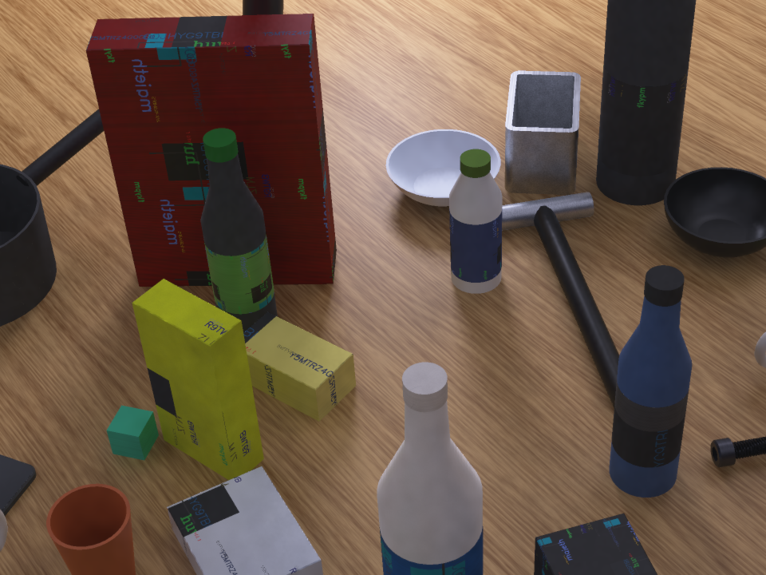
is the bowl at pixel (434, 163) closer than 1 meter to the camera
nope
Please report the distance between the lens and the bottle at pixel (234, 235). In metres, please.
1.3
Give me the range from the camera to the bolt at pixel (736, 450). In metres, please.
1.2
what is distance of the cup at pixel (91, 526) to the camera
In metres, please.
1.2
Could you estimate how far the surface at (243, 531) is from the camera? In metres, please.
1.2
